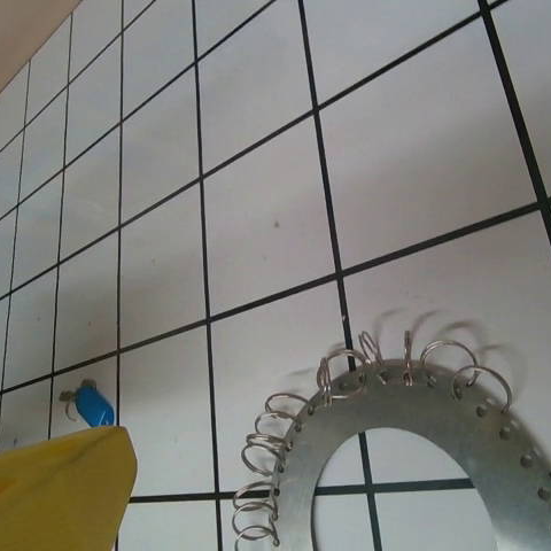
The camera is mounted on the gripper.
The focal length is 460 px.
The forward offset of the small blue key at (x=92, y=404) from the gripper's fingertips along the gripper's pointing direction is 0.19 meters.
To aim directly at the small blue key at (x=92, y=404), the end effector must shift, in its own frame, down.
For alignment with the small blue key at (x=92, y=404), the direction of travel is left.
